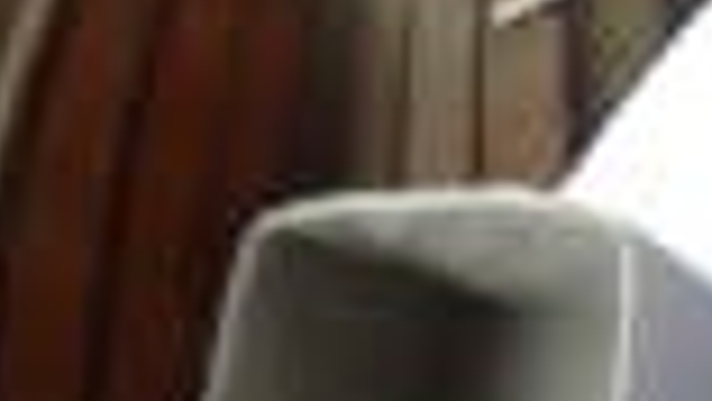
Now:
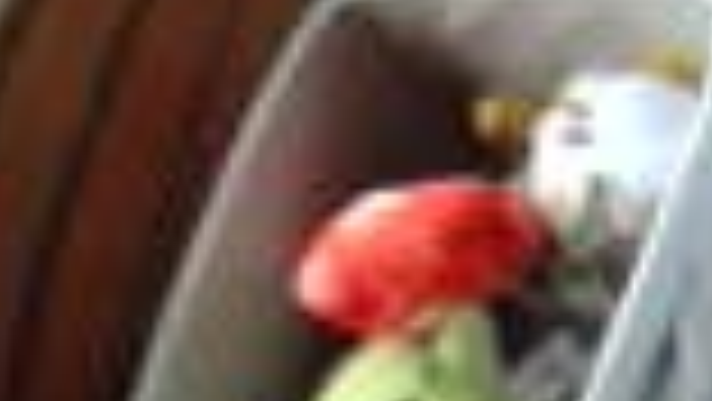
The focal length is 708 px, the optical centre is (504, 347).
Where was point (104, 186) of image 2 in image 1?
[132, 332]
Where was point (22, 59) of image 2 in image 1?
[26, 227]
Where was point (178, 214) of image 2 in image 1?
[208, 342]
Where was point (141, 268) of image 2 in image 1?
out of view
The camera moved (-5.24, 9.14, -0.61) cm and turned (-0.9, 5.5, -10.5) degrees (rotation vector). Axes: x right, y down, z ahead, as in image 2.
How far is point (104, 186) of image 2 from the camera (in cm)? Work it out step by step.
In image 1: (132, 332)
Lens distortion: too large to triangulate
Depth ≈ 95.5 cm
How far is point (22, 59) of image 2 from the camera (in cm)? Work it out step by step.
In image 1: (26, 227)
Lens distortion: too large to triangulate
Depth ≈ 85.0 cm
